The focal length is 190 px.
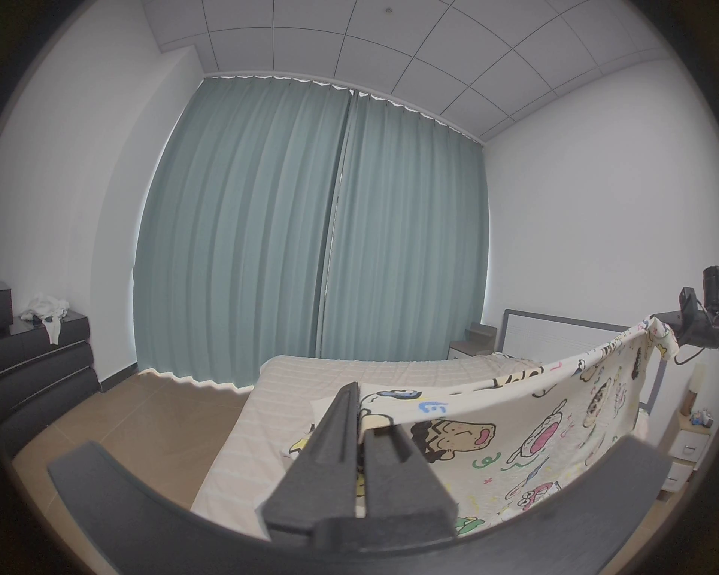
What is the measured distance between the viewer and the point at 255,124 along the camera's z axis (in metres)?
1.23

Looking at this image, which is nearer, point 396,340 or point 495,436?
point 495,436

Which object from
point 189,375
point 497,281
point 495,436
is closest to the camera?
point 495,436

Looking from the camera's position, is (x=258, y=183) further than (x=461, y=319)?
No

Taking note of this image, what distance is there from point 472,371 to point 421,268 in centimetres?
94.0

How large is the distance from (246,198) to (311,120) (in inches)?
35.58

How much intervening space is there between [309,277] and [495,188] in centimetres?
224.0

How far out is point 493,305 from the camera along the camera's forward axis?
5.872 feet

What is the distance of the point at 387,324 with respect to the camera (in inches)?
63.24

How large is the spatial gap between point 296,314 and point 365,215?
94.6cm

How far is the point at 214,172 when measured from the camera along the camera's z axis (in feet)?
3.85

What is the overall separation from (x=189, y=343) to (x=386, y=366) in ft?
5.00

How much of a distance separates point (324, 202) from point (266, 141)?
2.456 ft

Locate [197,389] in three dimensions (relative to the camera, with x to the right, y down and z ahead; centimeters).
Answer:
(-129.1, 82.1, 114.8)

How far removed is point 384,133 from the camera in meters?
1.54

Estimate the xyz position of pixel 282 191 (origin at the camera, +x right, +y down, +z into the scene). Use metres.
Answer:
(-0.586, -0.731, 1.331)

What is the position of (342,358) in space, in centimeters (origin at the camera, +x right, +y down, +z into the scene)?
(-12.9, 56.7, 149.2)

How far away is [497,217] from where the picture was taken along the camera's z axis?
5.846 ft

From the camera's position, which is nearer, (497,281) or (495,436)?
(495,436)

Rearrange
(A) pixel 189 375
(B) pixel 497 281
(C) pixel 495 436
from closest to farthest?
(C) pixel 495 436
(A) pixel 189 375
(B) pixel 497 281

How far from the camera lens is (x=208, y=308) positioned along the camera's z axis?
123.4 centimetres

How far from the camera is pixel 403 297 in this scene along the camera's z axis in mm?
1641

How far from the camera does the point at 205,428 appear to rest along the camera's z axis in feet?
2.68
